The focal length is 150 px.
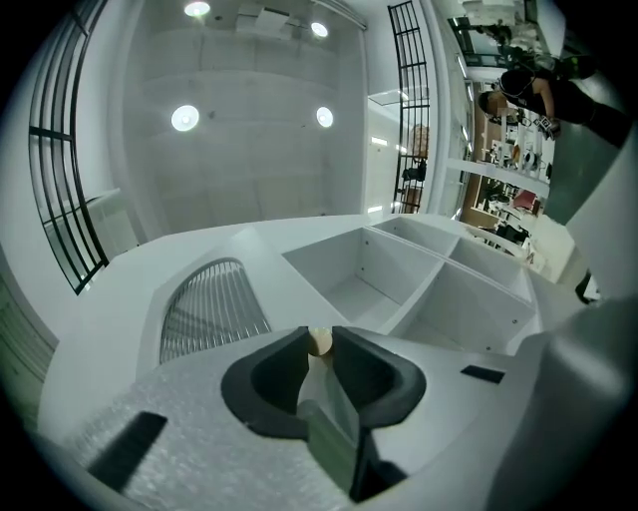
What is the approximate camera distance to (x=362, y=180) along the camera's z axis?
4.257 metres

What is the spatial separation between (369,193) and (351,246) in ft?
16.293

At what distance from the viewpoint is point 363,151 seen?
3.834 m

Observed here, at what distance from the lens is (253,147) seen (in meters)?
3.202

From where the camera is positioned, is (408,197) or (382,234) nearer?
(382,234)

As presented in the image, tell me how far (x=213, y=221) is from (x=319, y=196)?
3.302 metres

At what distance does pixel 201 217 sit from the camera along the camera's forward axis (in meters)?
3.319

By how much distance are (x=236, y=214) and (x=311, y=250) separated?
13.560ft

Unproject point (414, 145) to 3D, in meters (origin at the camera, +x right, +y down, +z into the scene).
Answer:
(2.442, -2.781, 2.983)

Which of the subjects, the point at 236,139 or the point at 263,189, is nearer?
the point at 236,139

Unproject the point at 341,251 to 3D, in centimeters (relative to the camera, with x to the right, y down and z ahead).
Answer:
(8.5, -0.9, 56.1)

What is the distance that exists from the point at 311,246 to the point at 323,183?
189.28 inches

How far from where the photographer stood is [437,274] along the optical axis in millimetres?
331

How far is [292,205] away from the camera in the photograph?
177.39 inches

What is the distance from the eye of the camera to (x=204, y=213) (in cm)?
332.4

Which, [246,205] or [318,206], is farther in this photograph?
[318,206]

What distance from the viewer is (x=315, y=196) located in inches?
187.57

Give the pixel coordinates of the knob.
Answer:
(319, 341)

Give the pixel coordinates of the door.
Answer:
(209, 304)
